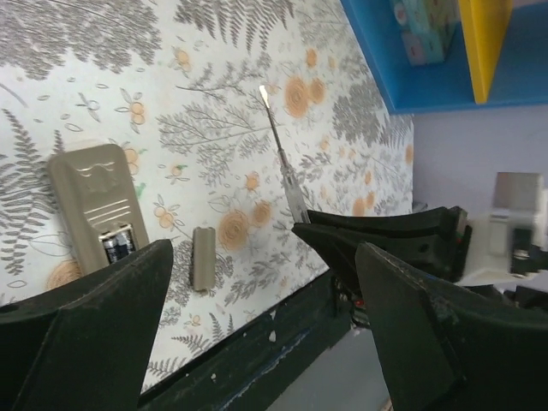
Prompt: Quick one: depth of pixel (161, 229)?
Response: 0.28 m.

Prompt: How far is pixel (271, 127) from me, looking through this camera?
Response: 0.36 m.

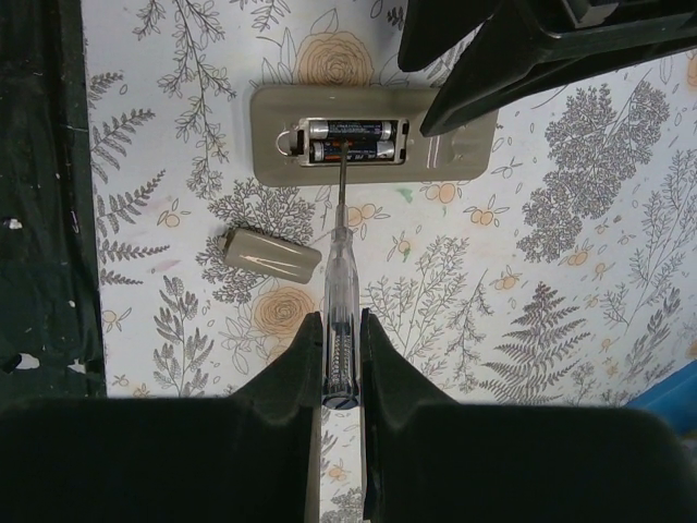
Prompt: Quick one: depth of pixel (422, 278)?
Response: 0.29 m.

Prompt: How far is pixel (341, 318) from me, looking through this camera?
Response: 0.13 m.

